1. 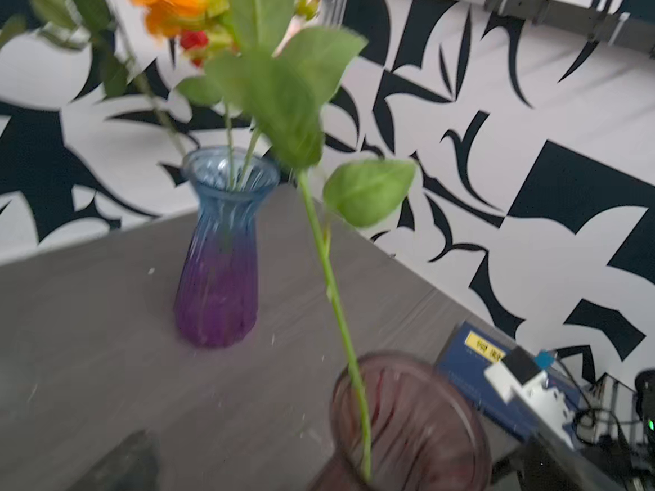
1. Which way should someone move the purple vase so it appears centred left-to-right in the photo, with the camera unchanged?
right
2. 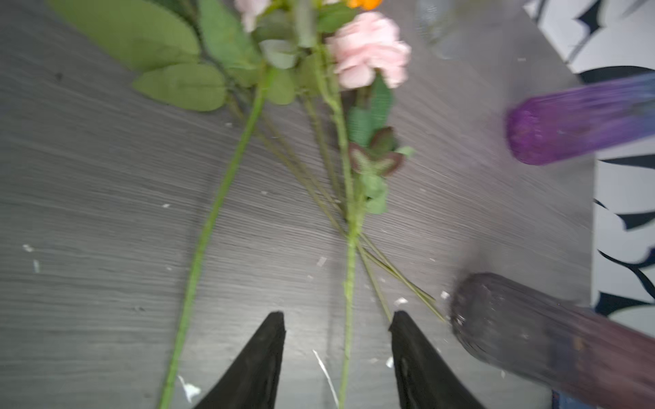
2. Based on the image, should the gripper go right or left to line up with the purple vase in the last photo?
right
